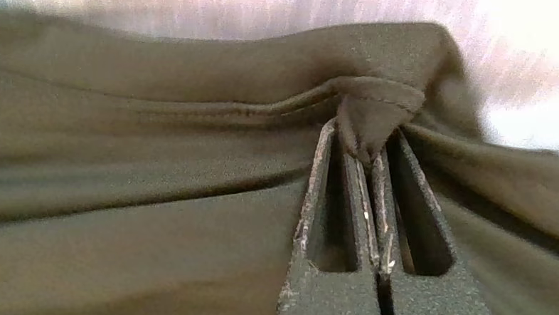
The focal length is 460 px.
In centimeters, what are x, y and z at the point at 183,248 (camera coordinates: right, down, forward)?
(-3.1, 3.0, 15.6)

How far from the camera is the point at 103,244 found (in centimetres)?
16.2

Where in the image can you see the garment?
[378, 115]

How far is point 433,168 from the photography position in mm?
138

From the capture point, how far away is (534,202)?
134 millimetres

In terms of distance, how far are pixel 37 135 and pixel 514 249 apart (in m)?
0.165

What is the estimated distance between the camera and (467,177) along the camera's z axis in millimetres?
138

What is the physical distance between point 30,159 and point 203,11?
81mm

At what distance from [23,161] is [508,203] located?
0.165 m

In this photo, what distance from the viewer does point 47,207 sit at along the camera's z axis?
0.168 metres

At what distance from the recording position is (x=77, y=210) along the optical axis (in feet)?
0.558

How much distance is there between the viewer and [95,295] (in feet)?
0.536

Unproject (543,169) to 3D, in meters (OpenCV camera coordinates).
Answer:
(0.080, 0.004, 0.132)

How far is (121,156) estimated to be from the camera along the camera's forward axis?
168mm

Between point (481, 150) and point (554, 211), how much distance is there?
0.094 ft
